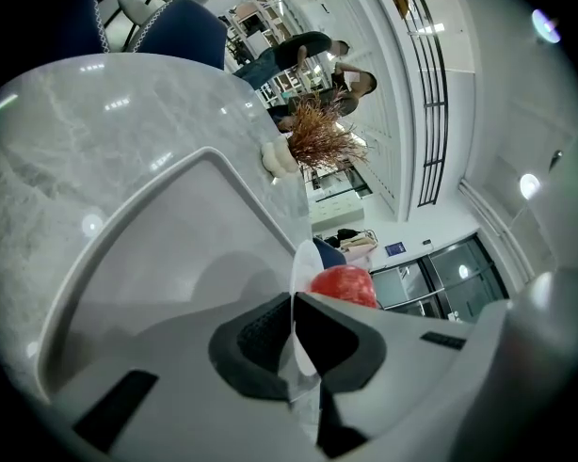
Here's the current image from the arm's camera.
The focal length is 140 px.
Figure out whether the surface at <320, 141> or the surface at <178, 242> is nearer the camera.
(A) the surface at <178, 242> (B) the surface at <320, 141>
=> A
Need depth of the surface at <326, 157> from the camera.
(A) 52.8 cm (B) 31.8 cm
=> B
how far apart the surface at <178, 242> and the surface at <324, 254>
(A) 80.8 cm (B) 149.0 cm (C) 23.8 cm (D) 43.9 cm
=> A
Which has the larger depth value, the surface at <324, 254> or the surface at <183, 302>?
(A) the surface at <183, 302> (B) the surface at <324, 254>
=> B
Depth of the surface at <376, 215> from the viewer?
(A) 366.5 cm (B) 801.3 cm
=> A
